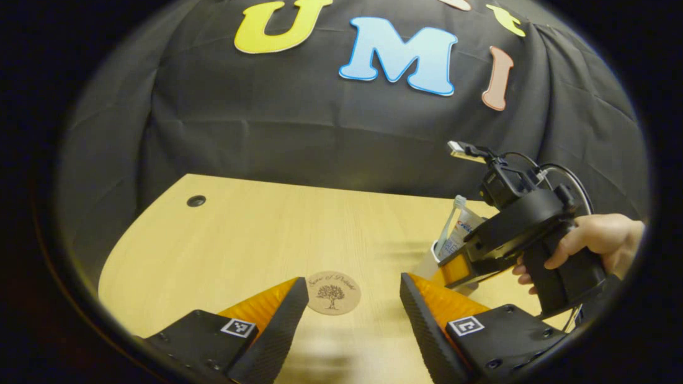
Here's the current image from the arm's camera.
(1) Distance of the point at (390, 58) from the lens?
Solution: About 52.0 cm.
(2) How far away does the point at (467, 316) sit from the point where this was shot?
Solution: 7.0 cm from the camera.
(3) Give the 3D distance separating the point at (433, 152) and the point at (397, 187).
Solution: Around 21.6 cm, point to point.
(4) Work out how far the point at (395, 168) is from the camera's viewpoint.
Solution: About 73.6 cm from the camera.
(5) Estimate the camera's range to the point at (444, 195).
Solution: Maybe 80.0 cm.
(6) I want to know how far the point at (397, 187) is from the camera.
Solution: It's roughly 78.0 cm from the lens.
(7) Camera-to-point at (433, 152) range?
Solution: That's 69.6 cm.
